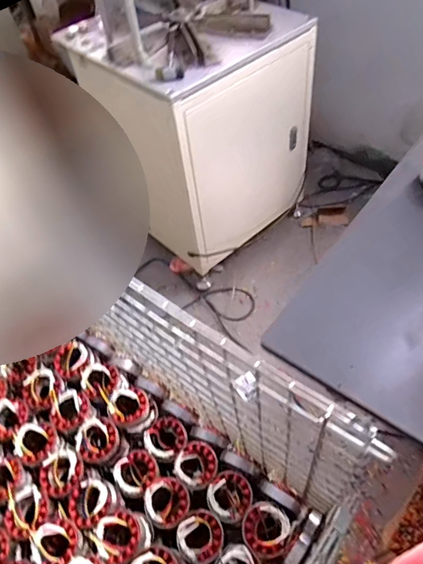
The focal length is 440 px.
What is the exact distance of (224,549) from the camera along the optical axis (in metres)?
0.808

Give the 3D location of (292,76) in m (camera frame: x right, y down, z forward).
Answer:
(0.242, -0.615, 1.318)

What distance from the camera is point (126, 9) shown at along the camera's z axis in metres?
1.065

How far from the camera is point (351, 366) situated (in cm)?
54.9

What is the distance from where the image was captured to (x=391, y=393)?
1.723 ft

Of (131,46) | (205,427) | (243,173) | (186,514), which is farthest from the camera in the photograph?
(243,173)

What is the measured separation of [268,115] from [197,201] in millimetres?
351

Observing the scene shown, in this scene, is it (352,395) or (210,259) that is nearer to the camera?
(352,395)

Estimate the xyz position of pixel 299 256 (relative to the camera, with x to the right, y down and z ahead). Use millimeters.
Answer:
(334, -96, 1672)

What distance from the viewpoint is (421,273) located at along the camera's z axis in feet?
2.048

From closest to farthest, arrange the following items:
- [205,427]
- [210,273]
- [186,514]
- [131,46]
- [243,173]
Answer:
[186,514] < [205,427] < [131,46] < [243,173] < [210,273]

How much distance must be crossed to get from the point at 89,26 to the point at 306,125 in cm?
73.7

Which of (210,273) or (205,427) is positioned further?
(210,273)

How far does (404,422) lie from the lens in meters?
0.502

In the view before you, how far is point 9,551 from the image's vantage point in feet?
2.688

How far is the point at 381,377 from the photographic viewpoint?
21.19 inches

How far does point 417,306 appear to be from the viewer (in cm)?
59.2

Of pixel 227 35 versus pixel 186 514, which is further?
pixel 227 35

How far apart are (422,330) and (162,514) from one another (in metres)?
0.628

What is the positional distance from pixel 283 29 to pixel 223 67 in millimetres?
217

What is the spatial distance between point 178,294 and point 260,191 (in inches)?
18.42

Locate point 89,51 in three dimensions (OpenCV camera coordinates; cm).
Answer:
(-34.4, -65.2, 125.1)

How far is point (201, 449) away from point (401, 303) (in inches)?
20.68
